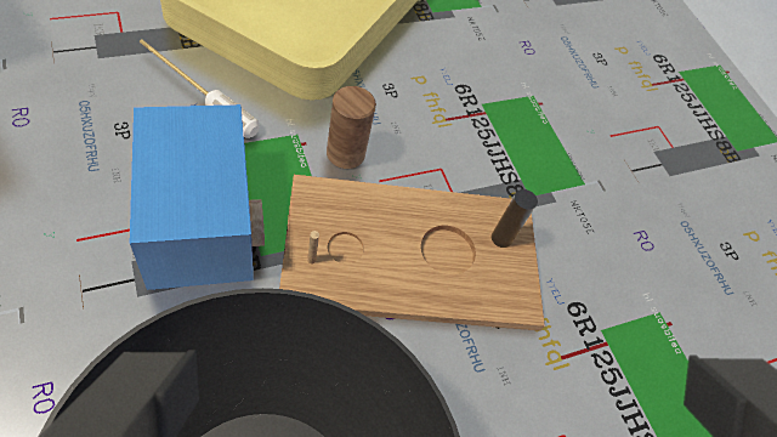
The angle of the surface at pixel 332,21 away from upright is 90°.
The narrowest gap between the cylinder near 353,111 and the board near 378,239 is 0.016 m.
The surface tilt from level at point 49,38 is 0°.
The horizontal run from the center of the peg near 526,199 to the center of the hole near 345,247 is 0.115 m.
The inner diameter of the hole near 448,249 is 0.040 m.
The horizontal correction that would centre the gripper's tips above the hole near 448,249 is 0.195 m.
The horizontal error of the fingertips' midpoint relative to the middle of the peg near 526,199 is 0.225 m.
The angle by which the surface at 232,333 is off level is 66°.
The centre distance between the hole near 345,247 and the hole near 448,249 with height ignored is 0.073 m.
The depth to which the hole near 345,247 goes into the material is 0.003 m.
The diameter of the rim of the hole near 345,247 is 0.025 m.
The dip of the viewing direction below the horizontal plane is 57°.
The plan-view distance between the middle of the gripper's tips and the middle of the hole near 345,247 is 0.175 m.
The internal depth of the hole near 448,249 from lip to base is 0.007 m.
